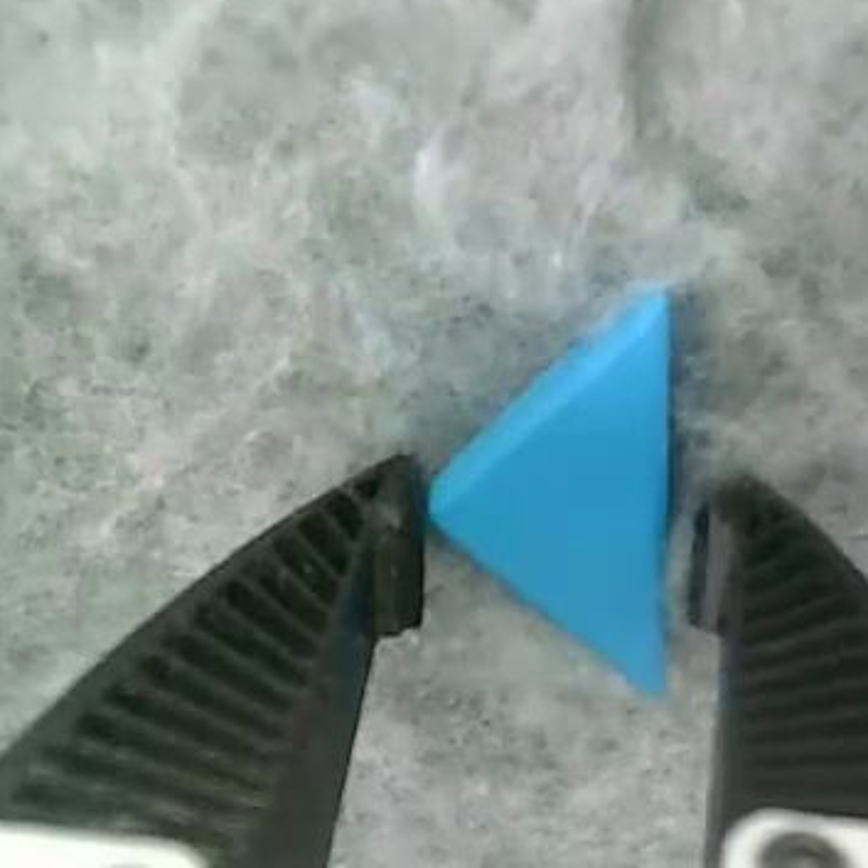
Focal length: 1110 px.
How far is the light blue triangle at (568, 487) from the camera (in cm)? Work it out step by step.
Actual size ≈ 2.5 cm
Endpoints: (434, 482), (673, 492)
Size in pixels = √((673 - 434)² + (492 - 482)²) = 239 px
Depth = focal length · actual size / size in pixels = 1110 · 2.5 / 239 = 11.6 cm
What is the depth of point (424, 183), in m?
0.110
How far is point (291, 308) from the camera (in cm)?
11.4
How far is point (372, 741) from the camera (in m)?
0.133
